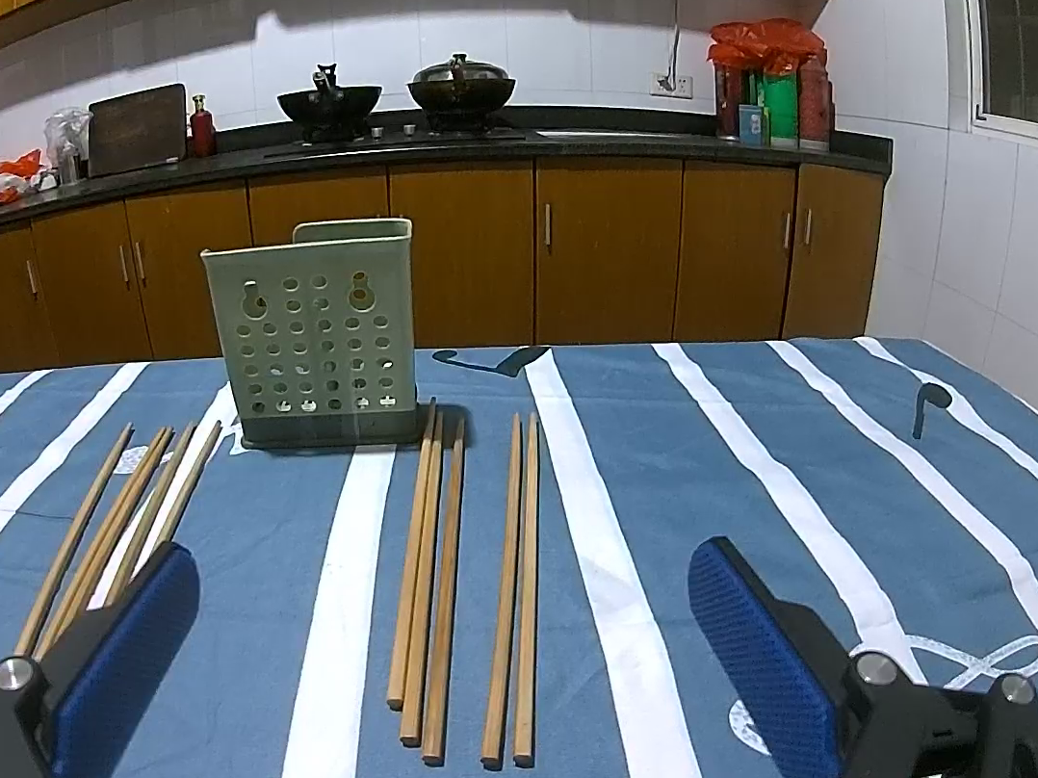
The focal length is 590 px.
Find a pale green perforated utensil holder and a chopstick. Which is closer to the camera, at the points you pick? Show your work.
Pale green perforated utensil holder: pixel (314, 318), depth ≈ 35.2 cm
Chopstick: pixel (496, 713), depth ≈ 20.0 cm
Depths: 20.0 < 35.2
Answer: chopstick
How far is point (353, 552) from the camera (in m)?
0.293
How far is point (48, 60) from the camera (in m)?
1.644
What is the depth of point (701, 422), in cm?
40.1
